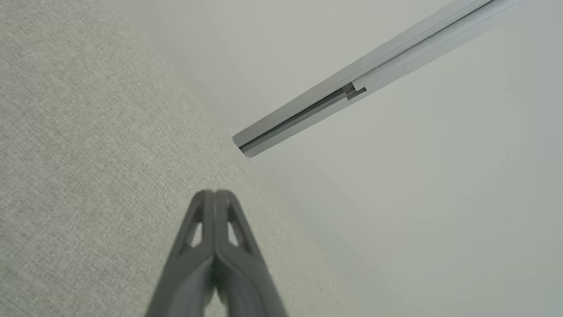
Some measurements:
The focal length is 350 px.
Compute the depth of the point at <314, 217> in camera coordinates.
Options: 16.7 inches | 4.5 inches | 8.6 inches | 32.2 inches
32.2 inches
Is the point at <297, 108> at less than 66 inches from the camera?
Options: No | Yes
Yes
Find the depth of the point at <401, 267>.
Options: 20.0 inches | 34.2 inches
34.2 inches
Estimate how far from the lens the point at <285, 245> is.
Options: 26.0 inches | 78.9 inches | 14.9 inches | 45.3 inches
14.9 inches
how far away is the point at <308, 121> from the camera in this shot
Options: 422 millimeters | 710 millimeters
710 millimeters
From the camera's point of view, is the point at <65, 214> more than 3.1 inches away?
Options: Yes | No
Yes
